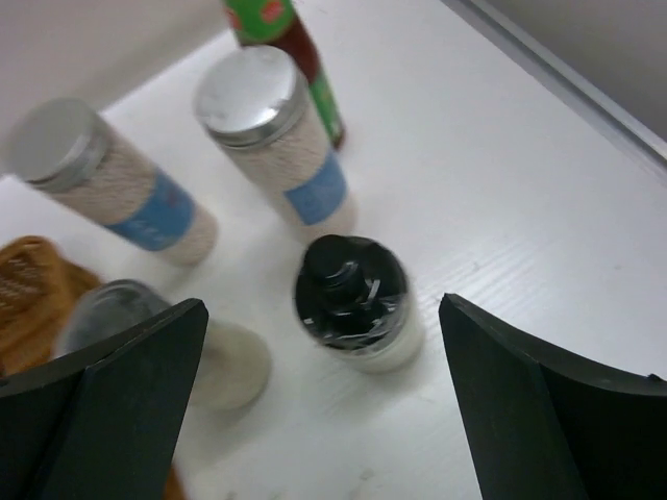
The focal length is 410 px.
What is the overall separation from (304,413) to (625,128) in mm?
330

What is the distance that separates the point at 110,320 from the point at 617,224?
325 millimetres

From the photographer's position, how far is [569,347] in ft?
0.865

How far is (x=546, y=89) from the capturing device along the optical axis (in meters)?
0.337

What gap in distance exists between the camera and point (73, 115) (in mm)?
237

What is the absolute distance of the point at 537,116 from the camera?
0.330 metres

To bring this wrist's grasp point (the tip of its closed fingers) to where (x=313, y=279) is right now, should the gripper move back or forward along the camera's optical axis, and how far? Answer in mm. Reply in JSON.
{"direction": "forward", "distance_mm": 29}

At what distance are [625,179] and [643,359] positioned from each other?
12.9 cm

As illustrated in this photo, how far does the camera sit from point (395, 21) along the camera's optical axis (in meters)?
0.407

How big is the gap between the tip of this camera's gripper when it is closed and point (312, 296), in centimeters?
4.9

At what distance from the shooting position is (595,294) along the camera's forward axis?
0.272 metres

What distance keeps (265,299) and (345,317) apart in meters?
0.150

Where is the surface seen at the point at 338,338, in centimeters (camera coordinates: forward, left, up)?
(19.3, -0.1, -4.0)

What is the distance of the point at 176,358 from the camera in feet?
0.399

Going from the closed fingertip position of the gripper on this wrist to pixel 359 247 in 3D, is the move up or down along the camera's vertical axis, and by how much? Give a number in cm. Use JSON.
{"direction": "up", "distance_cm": 2.2}

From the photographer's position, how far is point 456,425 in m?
0.262

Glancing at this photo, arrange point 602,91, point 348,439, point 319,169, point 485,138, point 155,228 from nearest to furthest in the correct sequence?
point 319,169, point 348,439, point 155,228, point 485,138, point 602,91

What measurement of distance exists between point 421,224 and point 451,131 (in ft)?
0.293

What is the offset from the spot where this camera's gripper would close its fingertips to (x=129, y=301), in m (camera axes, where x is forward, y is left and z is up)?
(0.052, 0.096, -0.004)

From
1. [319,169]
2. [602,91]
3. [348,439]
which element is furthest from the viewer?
[602,91]

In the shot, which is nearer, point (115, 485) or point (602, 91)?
point (115, 485)

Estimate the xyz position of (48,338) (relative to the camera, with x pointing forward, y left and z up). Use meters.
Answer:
(0.352, 0.249, -0.073)

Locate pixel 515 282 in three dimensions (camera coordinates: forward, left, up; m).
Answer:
(0.287, -0.126, -0.020)

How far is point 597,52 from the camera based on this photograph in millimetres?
346

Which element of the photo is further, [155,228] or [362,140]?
[362,140]

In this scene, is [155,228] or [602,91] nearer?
[155,228]
